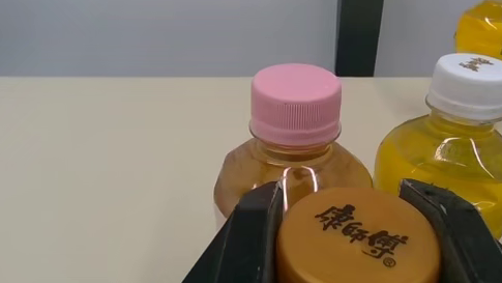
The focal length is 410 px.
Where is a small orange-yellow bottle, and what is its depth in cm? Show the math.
Position in the image: (358, 252)
Edges: (277, 282), (437, 282)
Size in pixels = 437 - 277 = 160 px
True size: about 2.7 cm
Distance from the camera = focal length * true size / size in pixels = 410 * 2.7 / 160 = 6.9 cm
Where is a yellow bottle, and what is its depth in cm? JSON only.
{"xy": [489, 30], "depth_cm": 37.9}
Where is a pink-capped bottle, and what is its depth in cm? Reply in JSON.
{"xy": [293, 149], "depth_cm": 12.8}
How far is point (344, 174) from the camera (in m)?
0.144
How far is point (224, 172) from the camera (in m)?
0.150
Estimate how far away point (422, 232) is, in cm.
7.5
